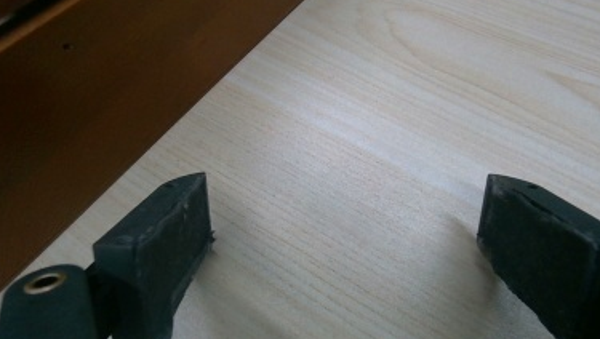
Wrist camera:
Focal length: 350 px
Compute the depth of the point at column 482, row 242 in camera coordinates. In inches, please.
4
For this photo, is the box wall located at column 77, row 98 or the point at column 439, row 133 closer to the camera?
box wall located at column 77, row 98
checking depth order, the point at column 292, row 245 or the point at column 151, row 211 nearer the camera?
point at column 151, row 211
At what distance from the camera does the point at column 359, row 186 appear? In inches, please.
4
